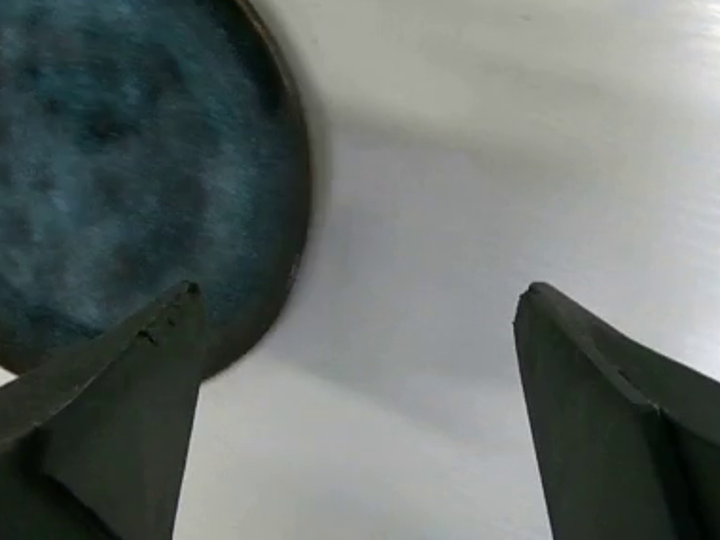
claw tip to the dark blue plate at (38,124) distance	15.6 cm
